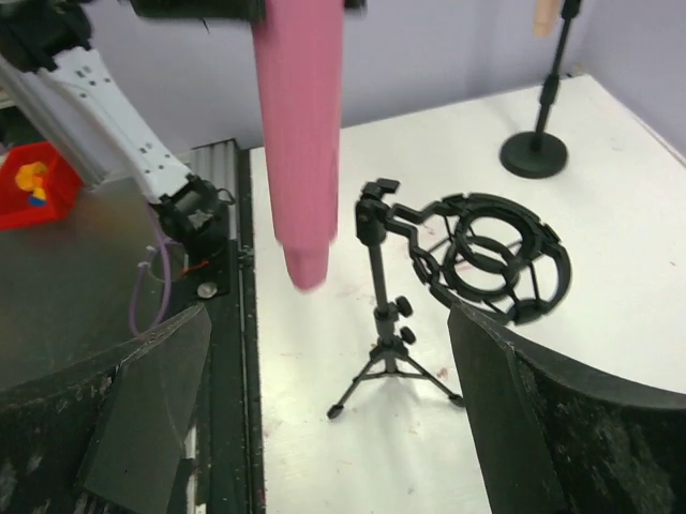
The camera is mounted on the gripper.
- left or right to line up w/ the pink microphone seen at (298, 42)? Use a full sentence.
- In this image, the pink microphone seen at (298, 42) sits on the gripper's left.
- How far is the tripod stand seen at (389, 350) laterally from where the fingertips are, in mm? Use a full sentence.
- The lateral move that lines the hand up with the tripod stand seen at (389, 350) is 54 mm right.
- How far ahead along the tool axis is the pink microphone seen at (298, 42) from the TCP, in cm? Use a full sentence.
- The remaining forward travel before the fingers are even with the pink microphone seen at (298, 42) is 7.4 cm.
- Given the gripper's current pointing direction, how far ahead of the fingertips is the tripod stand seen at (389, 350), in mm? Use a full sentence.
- The approach depth from the fingertips to the tripod stand seen at (389, 350) is about 133 mm.
